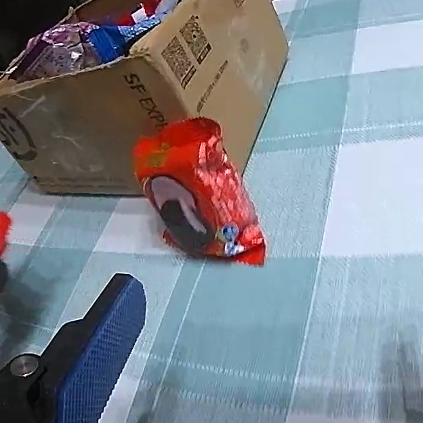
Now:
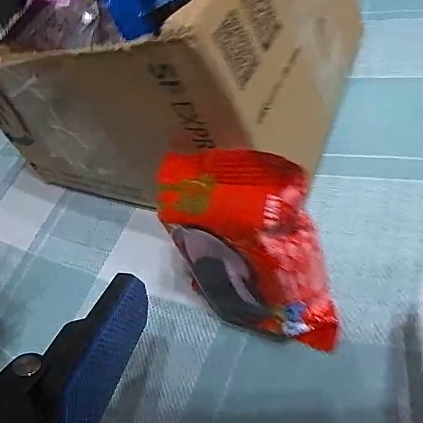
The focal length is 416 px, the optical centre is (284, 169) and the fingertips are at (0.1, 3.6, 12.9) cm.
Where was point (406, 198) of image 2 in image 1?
[317, 160]
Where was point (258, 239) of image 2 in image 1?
[196, 174]
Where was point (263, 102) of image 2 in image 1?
[200, 96]
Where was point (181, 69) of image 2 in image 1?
[143, 76]
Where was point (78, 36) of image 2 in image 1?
[70, 68]
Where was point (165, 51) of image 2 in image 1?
[133, 64]
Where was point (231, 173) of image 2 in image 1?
[179, 138]
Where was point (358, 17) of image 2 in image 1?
[284, 37]
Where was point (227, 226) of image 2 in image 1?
[177, 169]
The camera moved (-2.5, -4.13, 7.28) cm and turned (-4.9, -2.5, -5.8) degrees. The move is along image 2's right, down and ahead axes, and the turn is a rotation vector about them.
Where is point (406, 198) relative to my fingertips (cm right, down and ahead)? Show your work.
Match in image 1: (317, 160)
Lens distortion: small
With the camera's turn undone = (317, 160) rotated by (4.9, 2.5, 5.8) degrees = (338, 129)
Disparity in y = 129 − 198 = -69 px
Pixels from centre = 129 − 169 = -40 px
Depth = (focal length × move down − pixels from centre × move ahead) / disparity = (416 × (-4.13) − (-40) × 7.28) / (-69) = (-1718.08 − (-291.2)) / (-69) = -1426.88 / (-69) = 20.7 cm
Right of the camera = (x − centre x) × depth / focal length = (406 − 284) × 20.7 / 416 = 6.1 cm
Down from the camera = (y − centre y) × depth / focal length = (198 − 169) × 20.7 / 416 = 1.4 cm
From the fingertips = (right, down, depth) − fingertips = (6.1, 1.4, 20.7) − (0.1, 3.6, 12.9) = (6.0, -2.2, 7.8) cm
Would closing now pinch that exact spot? no
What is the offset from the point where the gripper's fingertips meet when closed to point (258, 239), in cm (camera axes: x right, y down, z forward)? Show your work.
Match in image 1: (196, 174)
Lens distortion: small
With the camera's turn undone = (196, 174) rotated by (4.9, 2.5, 5.8) degrees = (216, 131)
Disparity in y = 131 − 239 = -108 px
Pixels from centre = 131 − 169 = -38 px
Depth = (focal length × move down − pixels from centre × move ahead) / disparity = (416 × (-4.13) − (-38) × 7.28) / (-108) = (-1718.08 − (-276.64)) / (-108) = -1441.44 / (-108) = 13.3 cm
Right of the camera = (x − centre x) × depth / focal length = (258 − 284) × 13.3 / 416 = -0.8 cm
Down from the camera = (y − centre y) × depth / focal length = (239 − 169) × 13.3 / 416 = 2.2 cm
From the fingertips = (right, down, depth) − fingertips = (-0.8, 2.2, 13.3) − (0.1, 3.6, 12.9) = (-0.9, -1.4, 0.4) cm
Would closing now pinch that exact spot? maybe
